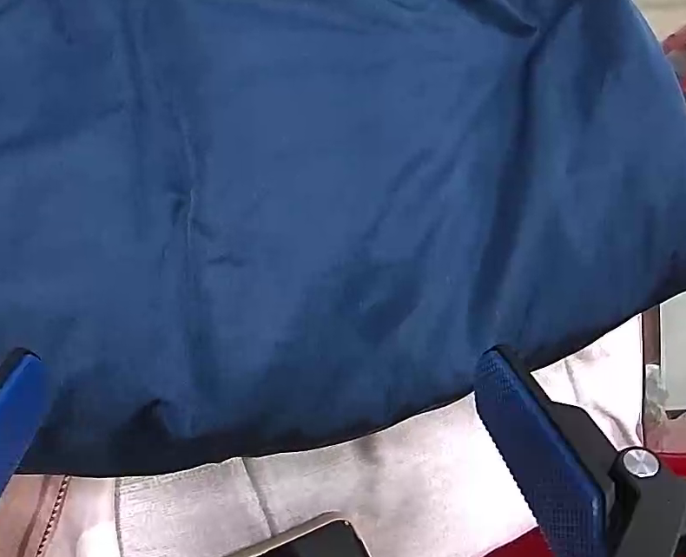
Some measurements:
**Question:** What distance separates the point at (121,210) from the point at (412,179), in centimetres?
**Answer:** 10.5 centimetres

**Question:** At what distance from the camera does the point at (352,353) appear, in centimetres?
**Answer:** 18.7 centimetres

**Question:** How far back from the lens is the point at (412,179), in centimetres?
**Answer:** 19.5 centimetres

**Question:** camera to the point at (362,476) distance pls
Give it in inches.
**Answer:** 12.7 inches

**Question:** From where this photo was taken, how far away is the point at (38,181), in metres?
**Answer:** 0.163 metres

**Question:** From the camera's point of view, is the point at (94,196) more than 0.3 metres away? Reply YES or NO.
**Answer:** NO

